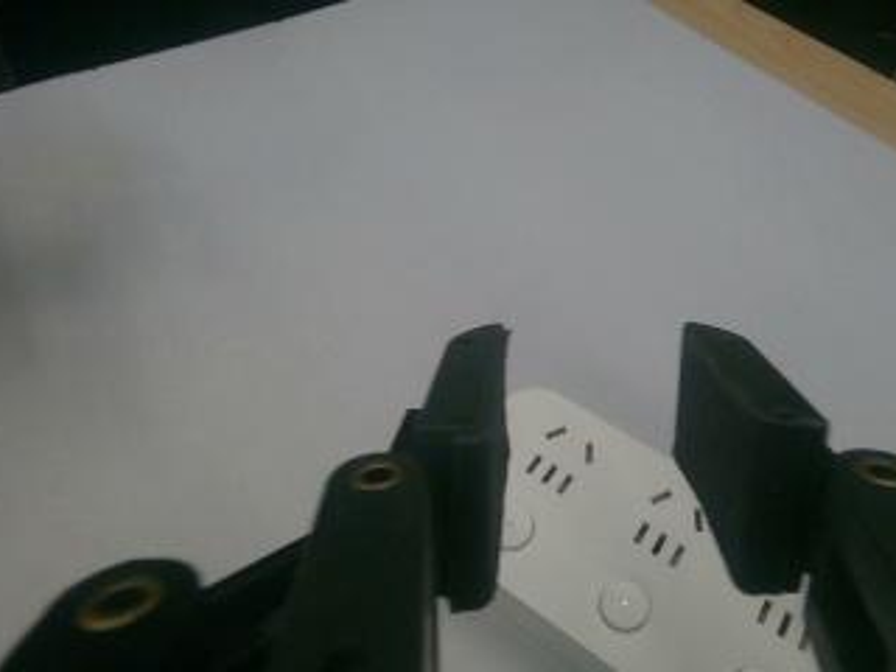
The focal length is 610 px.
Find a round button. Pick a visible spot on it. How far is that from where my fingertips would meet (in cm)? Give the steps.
Where the fingertips would meet: at (576, 371), depth: about 11.2 cm
Round button: at (623, 597), depth: about 18.3 cm
Forward = object depth - fingertip depth = 18.3 - 11.2 = 7.1 cm
Right of the fingertips: about 2.0 cm
Down from the fingertips: about 7.3 cm
Total distance = sqrt(forward^2 + right^2 + down^2) = sqrt(7.1^2 + 2.0^2 + 7.3^2) = 10.4 cm
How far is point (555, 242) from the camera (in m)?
0.323
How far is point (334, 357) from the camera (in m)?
0.276
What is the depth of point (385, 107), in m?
0.397
